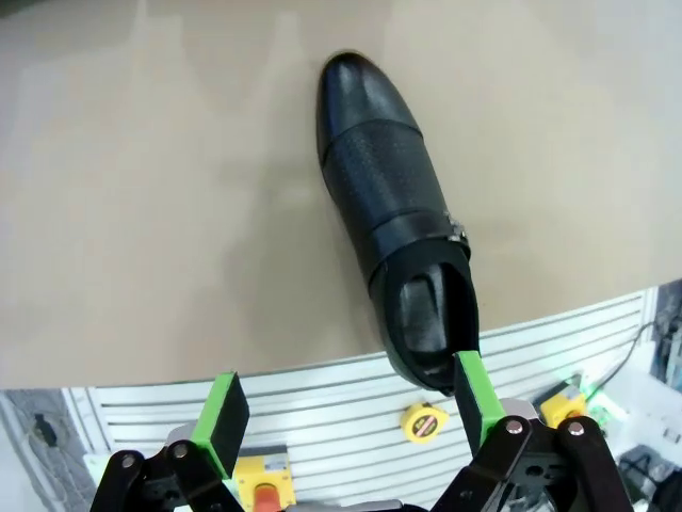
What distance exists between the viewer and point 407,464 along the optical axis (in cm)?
55.0

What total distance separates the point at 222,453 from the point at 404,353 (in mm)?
164

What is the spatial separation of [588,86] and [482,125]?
0.168 m

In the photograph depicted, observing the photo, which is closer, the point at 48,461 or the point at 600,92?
the point at 600,92

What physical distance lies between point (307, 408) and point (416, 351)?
0.946 feet

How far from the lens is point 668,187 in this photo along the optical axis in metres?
0.402

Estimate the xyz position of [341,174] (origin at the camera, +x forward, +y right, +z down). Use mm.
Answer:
(270, -1, -62)

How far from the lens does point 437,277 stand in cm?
25.6

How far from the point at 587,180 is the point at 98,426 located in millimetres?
705

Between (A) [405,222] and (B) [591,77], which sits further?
(B) [591,77]

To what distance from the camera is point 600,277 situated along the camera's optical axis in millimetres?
394

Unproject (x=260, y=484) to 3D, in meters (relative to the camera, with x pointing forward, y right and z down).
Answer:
(0.437, -0.107, 0.287)

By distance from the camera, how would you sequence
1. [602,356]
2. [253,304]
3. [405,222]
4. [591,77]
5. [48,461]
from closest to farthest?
[405,222], [253,304], [591,77], [602,356], [48,461]

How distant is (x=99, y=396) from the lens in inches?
17.17

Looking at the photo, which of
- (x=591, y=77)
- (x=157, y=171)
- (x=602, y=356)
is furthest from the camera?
(x=602, y=356)

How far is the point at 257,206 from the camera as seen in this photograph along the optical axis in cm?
30.4

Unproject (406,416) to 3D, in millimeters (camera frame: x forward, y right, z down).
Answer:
(518, 90, 219)

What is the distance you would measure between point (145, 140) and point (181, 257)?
0.332ft

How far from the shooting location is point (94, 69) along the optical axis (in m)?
0.251

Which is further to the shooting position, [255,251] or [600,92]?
[600,92]

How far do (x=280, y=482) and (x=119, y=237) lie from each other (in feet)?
1.192

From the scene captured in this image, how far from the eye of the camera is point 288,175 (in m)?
0.304

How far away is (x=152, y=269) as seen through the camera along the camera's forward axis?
294 millimetres
